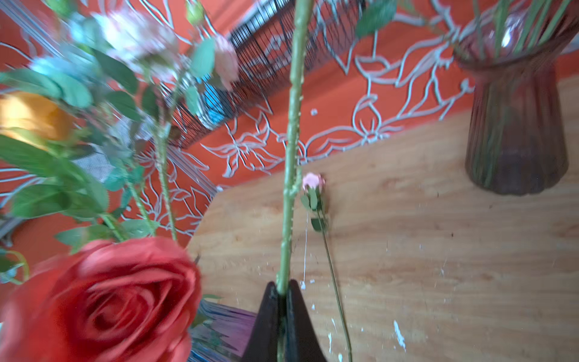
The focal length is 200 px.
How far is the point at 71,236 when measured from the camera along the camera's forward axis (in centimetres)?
26.6

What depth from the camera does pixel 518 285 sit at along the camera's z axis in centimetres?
24.5

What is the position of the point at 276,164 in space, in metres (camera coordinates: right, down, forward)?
(-0.025, -0.035, 0.766)

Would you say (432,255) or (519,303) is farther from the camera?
(432,255)

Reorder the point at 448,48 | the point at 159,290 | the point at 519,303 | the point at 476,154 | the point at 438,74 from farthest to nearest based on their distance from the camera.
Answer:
the point at 438,74, the point at 448,48, the point at 476,154, the point at 519,303, the point at 159,290

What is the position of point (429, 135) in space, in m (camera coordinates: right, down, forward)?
(0.336, -0.084, 0.462)

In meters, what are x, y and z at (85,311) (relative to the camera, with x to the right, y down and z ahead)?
(-0.087, 0.056, 0.089)

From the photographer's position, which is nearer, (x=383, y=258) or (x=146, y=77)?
(x=146, y=77)

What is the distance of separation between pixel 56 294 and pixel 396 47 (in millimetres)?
564

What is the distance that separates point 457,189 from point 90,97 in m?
0.558

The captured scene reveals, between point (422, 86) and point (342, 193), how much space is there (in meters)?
0.292

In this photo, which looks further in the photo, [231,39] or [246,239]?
[246,239]

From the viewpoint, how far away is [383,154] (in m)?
0.504

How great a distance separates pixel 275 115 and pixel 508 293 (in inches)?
22.39

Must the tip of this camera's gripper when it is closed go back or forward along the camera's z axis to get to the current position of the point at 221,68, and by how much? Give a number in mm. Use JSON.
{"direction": "forward", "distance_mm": 197}

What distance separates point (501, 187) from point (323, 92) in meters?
0.388

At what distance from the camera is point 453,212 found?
0.335 meters

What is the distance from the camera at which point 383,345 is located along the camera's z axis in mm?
280

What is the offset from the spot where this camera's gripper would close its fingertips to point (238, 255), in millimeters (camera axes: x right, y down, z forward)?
(-126, 167, 487)

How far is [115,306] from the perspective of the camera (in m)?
0.093

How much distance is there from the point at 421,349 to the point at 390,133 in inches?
17.47

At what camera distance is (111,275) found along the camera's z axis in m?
0.096

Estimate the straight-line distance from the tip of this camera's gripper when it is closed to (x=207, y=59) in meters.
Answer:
0.263

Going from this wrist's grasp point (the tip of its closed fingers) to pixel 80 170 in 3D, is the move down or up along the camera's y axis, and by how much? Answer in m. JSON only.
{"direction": "up", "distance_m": 0.055}

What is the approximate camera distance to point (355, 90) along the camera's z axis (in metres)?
0.508

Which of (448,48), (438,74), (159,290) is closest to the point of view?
(159,290)

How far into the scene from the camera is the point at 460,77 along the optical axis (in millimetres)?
430
